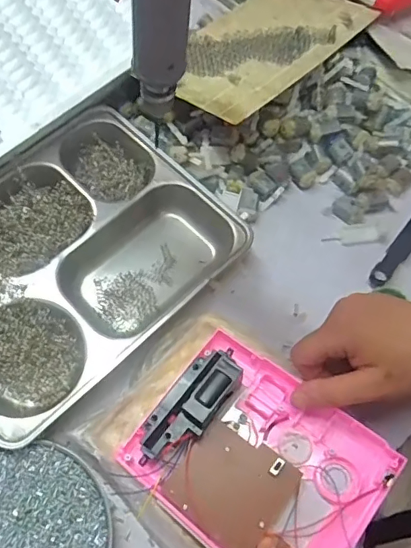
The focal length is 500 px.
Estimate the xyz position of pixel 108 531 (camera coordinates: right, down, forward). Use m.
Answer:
(-0.073, 0.192, 0.359)

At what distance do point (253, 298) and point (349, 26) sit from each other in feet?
1.066

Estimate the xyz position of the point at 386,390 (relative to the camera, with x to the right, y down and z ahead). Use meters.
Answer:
(0.120, 0.080, 0.353)

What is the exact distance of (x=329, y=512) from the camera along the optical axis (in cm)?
35.3

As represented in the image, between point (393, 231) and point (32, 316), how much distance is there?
0.354 metres

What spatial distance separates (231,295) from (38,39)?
0.306 meters

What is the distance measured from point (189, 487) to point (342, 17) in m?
0.509

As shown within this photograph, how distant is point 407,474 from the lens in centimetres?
47.5

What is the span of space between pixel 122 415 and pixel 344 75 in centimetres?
41.9

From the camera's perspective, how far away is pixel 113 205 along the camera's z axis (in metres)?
0.460

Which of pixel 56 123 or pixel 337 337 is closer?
pixel 337 337

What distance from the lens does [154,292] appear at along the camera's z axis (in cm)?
46.1

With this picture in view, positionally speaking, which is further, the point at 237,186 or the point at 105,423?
the point at 237,186

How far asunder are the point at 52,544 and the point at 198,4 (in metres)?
0.627

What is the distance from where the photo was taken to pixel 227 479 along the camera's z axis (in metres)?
0.358

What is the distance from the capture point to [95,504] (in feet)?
1.197

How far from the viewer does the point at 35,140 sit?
449 millimetres

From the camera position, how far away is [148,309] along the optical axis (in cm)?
45.2

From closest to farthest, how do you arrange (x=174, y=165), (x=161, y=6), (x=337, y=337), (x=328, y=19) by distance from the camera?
(x=161, y=6) → (x=337, y=337) → (x=174, y=165) → (x=328, y=19)

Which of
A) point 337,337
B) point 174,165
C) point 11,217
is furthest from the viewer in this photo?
point 174,165

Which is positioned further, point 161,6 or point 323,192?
point 323,192

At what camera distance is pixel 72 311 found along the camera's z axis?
41.6 cm

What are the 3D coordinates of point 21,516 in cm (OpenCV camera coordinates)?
(-13.8, 18.2, 35.3)
